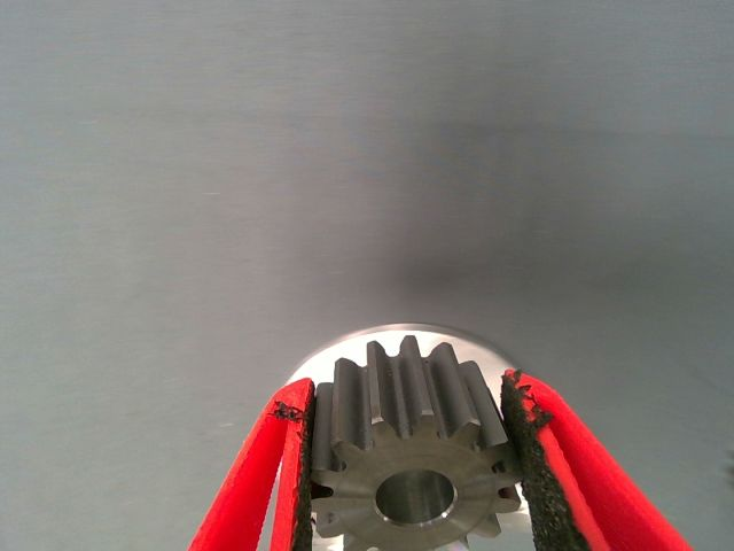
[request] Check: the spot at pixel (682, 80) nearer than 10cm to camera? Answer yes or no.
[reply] No.
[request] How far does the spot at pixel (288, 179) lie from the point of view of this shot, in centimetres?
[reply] Around 18cm.
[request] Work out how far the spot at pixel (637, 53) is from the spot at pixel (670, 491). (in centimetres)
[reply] Around 22cm.
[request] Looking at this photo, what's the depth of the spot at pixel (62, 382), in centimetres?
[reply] Around 21cm.
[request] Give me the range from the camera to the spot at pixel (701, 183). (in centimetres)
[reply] Around 18cm.
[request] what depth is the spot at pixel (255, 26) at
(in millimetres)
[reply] Around 162mm.
